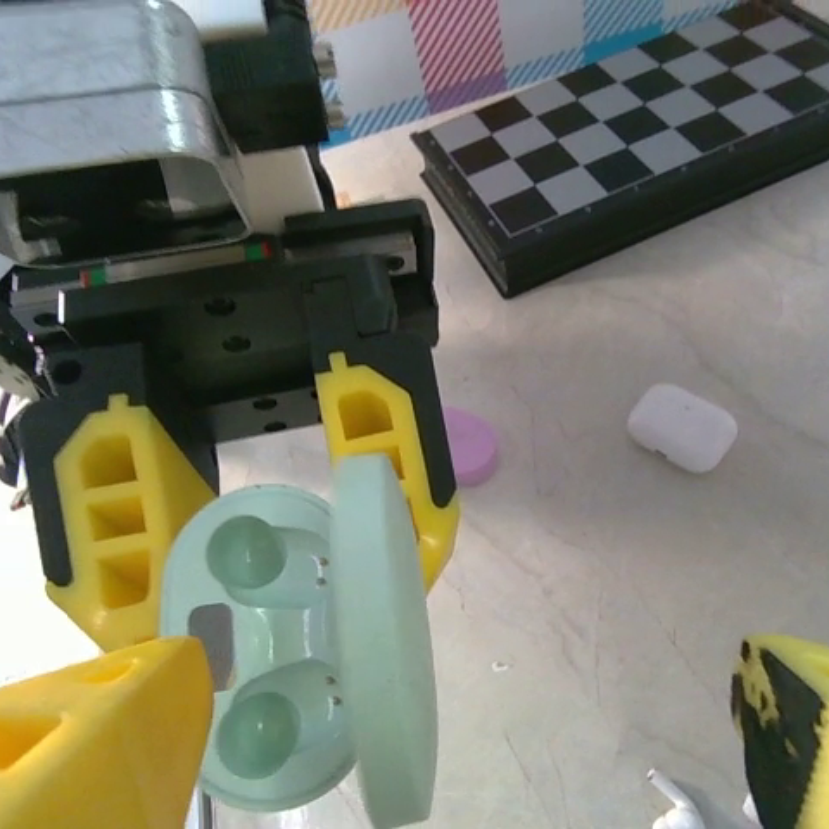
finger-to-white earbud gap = 28cm.
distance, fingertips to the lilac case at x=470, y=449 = 32cm.
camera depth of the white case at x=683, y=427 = 40cm.
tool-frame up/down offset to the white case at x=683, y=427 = 11cm down.
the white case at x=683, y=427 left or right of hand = Right.
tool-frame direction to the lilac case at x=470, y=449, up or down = Down.
